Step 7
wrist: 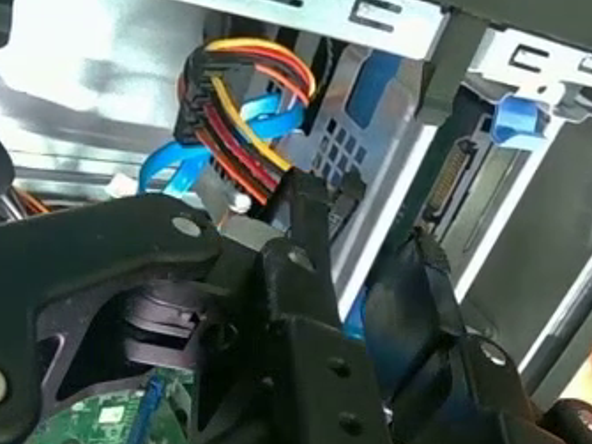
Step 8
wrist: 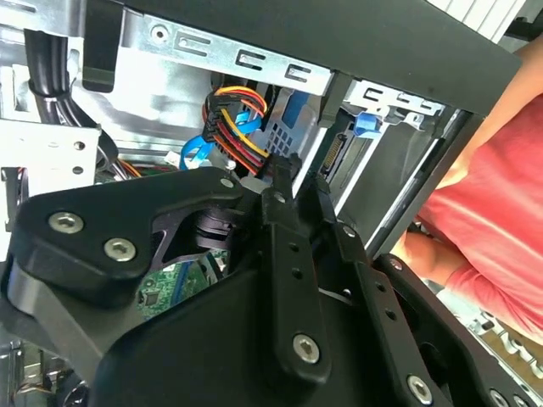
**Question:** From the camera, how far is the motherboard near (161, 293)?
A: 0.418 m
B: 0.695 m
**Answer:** A

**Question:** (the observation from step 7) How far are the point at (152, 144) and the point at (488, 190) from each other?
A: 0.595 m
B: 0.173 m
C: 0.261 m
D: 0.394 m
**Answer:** B

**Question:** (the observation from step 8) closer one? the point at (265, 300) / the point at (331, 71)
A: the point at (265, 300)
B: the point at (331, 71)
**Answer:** A

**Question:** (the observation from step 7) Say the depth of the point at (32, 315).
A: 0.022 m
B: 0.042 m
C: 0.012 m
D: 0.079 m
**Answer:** D

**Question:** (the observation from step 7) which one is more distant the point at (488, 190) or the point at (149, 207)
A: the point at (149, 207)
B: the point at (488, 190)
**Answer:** B

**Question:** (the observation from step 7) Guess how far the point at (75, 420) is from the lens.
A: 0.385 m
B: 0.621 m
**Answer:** A

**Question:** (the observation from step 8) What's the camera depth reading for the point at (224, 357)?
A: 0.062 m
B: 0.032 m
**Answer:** A

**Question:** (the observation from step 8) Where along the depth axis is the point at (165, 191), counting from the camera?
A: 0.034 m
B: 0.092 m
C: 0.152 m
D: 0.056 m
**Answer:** B

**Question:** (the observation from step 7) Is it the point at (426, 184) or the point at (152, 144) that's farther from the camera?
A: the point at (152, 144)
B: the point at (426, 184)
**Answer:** A

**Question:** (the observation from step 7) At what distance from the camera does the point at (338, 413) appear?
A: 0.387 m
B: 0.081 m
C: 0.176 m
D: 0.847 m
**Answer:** B

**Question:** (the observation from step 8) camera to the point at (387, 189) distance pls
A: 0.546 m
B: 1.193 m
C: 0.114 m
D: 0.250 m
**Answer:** D

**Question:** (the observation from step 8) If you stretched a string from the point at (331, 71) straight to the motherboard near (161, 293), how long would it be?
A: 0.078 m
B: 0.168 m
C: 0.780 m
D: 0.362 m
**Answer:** D

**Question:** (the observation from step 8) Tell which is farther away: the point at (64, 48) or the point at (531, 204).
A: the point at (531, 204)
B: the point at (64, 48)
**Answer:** A

